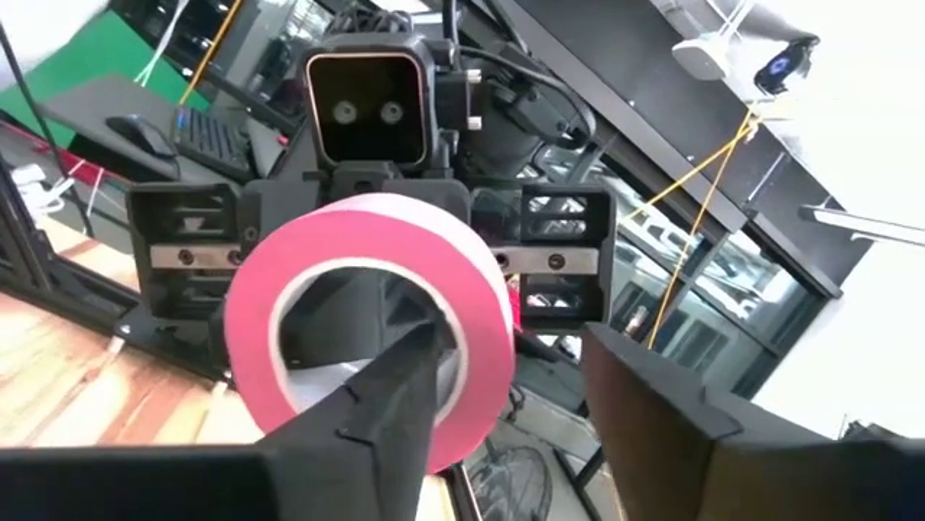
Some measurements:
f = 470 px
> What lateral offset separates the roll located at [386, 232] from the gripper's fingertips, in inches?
For the roll located at [386, 232]: 1.1 inches left.
